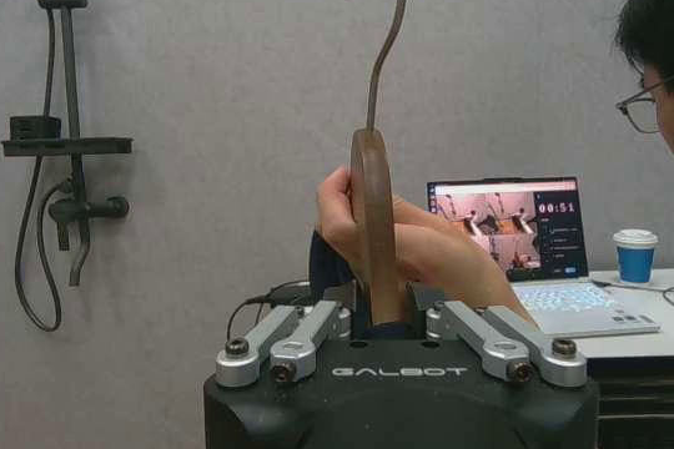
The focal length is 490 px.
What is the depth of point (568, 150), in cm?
125.1
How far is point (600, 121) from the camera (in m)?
1.243
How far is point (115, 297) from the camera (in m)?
1.313
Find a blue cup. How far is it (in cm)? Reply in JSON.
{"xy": [634, 243], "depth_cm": 107.8}
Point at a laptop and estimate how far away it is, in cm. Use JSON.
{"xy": [523, 220], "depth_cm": 108.2}
